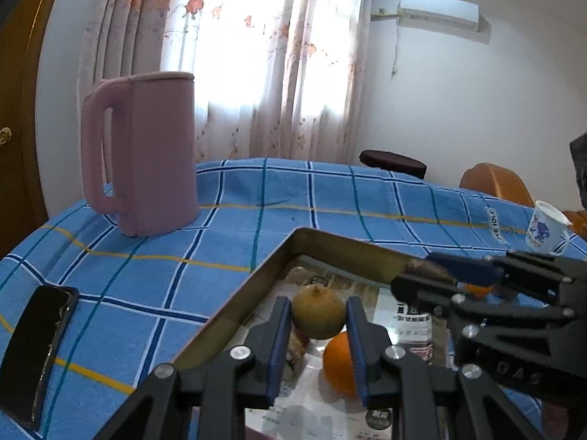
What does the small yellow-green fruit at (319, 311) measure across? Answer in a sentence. That'd be about 0.026 metres.
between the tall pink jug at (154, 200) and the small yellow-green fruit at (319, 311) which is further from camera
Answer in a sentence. The farther one is the tall pink jug.
